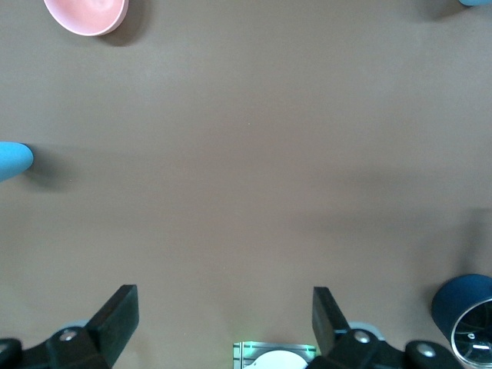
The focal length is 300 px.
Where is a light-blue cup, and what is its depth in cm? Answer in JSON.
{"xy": [16, 155], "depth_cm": 55.6}
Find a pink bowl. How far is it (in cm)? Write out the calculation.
Location: (84, 17)
Edge pixels: (54, 18), (123, 18)
Apparent size = 123 - 54 = 69 px
True size ~ 11.0 cm
Distance = focal length * true size / apparent size = 300 * 11.0 / 69 = 47.8 cm
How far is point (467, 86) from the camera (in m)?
0.524
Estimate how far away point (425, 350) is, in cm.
9.4
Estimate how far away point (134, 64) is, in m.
0.542
